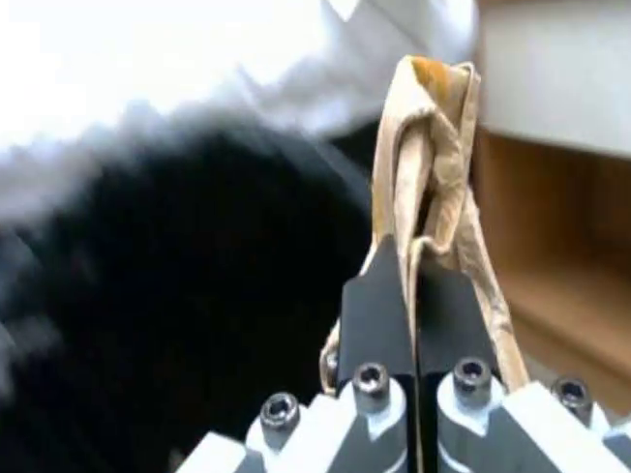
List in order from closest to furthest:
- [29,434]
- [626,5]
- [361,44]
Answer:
1. [29,434]
2. [626,5]
3. [361,44]

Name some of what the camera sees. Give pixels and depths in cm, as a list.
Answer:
- brown paper scrap [427,158]: 12.6 cm

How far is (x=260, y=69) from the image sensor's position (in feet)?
1.940

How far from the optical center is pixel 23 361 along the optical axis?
276 mm

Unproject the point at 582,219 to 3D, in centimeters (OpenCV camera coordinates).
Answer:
(51.1, -2.4, 86.8)

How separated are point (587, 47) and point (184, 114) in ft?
1.587

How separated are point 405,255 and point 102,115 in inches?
19.37

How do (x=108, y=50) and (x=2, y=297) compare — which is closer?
(x=2, y=297)

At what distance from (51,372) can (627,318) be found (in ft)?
2.333

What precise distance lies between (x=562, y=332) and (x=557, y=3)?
35.1 centimetres

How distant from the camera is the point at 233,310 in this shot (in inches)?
12.24

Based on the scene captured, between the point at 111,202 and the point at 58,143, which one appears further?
the point at 58,143

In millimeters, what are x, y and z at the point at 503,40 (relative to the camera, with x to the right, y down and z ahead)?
(270, -212, 654)

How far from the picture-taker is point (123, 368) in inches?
12.03

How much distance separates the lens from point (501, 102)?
681mm

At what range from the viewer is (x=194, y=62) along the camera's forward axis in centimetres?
56.1

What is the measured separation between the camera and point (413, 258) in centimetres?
11.5

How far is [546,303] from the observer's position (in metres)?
0.733
